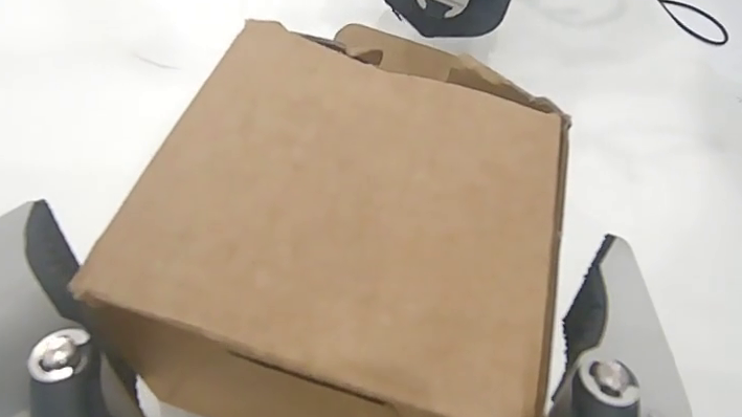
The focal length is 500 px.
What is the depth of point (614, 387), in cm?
8.1
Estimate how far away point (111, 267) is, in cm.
8.4
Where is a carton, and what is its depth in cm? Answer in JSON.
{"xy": [352, 223], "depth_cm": 9.3}
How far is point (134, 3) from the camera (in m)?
0.246
